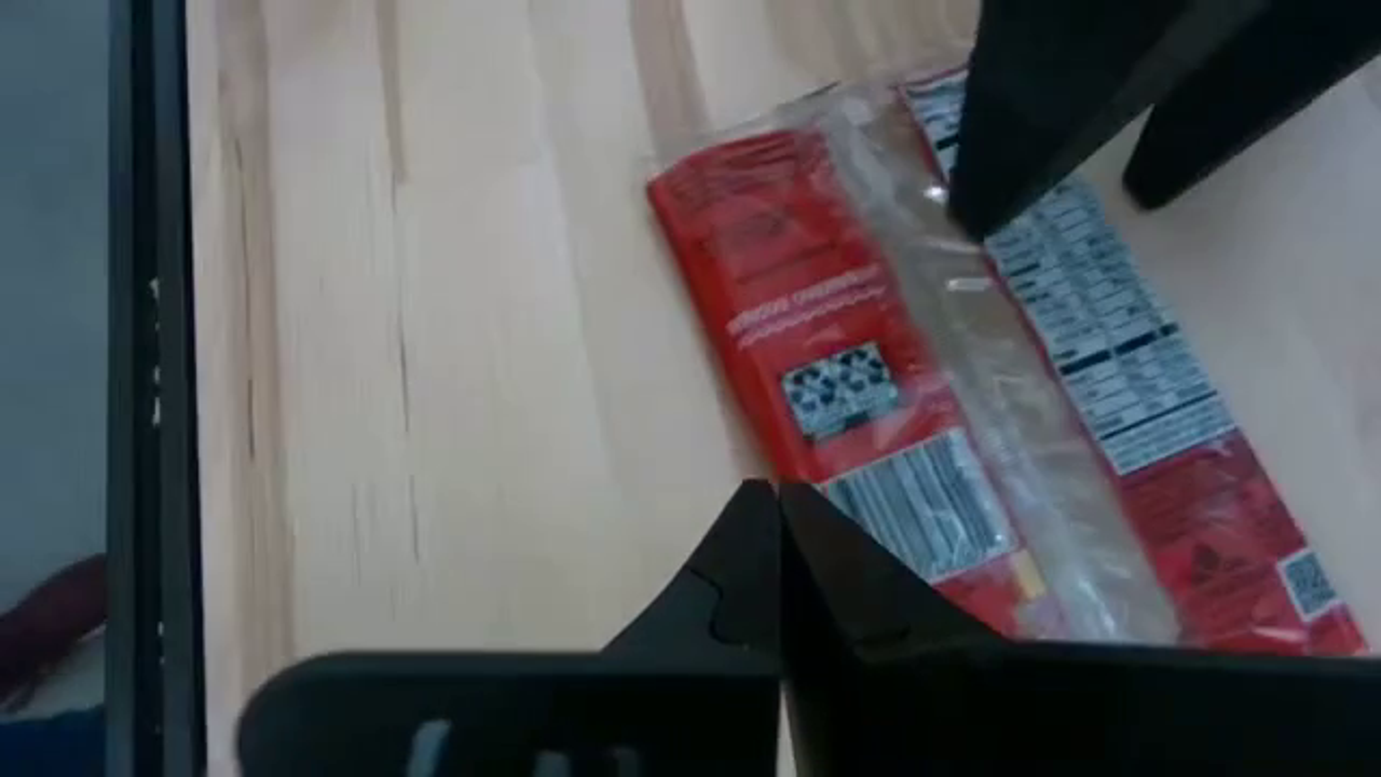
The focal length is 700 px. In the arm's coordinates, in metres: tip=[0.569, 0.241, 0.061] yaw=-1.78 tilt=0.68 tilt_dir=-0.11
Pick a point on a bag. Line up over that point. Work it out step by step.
Bag: at (982, 411)
Going straight down, the gripper lands at: (763, 546)
Offset right in the image ~ 0.053 m
Offset up in the image ~ 0.032 m
Image right, in the arm's axes = (cos(yaw), sin(yaw)) = (cos(-1.78), sin(-1.78)) = (-0.208, -0.978)
Image up, in the arm's axes = (-sin(yaw), cos(yaw)) = (0.978, -0.208)
Move = offset right * image right + offset up * image up = 0.053 * (-0.208, -0.978) + 0.032 * (0.978, -0.208) = (0.020, -0.058) m
New position = tip + move = (0.569, 0.241) + (0.020, -0.058) = (0.589, 0.183) m
Length of the move = sqrt(0.020**2 + (-0.058)**2) = 0.061 m
Lined up already (within 0.02 m)? 0.061 >= 0.02, so no
